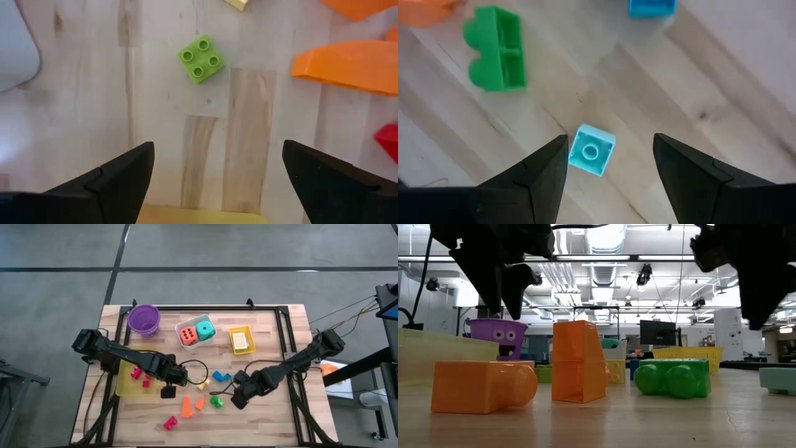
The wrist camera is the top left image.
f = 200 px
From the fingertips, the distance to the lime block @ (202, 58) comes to 0.093 meters.
